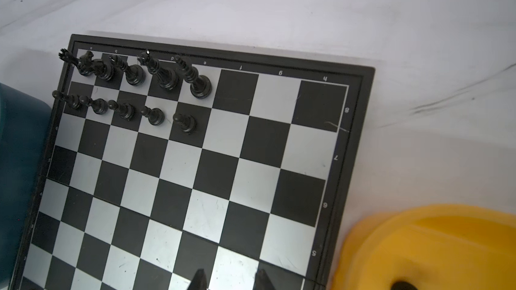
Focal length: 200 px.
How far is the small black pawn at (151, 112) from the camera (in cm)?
17.4
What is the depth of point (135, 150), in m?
0.204
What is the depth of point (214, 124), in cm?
18.5
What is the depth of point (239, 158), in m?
0.177
